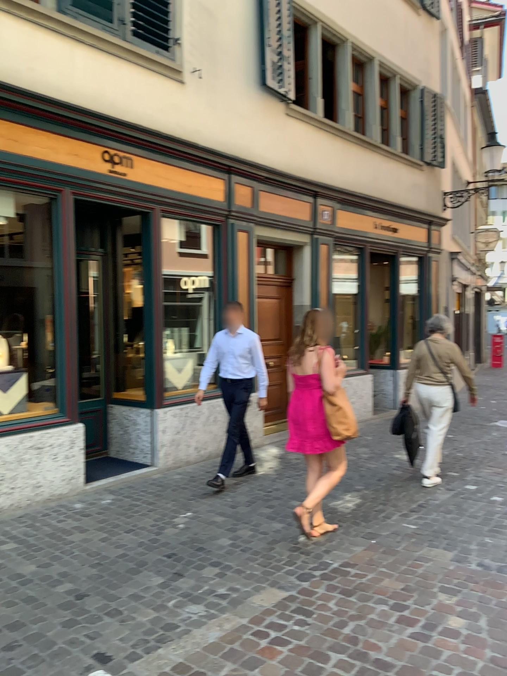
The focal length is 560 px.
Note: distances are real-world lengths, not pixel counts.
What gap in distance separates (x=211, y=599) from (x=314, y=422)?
1.37m

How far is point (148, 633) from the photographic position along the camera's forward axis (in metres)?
2.88

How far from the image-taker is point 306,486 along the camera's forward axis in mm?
4293

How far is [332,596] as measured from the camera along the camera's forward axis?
3.22m

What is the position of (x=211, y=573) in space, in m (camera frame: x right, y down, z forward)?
(-0.27, 1.50, 3.57)

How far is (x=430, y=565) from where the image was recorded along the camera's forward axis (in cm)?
362

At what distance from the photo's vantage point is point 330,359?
4.05m

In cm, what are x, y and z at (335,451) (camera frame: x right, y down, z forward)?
(59, 85, 415)

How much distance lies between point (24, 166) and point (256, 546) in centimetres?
353

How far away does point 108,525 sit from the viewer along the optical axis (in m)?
4.34

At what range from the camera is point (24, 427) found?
16.1 ft

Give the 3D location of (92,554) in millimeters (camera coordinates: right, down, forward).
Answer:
(-1096, 1477, 3820)

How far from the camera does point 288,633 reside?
2850mm

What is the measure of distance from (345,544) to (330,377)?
3.87 ft

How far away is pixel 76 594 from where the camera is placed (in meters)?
3.29

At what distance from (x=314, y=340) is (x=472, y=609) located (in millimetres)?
1952
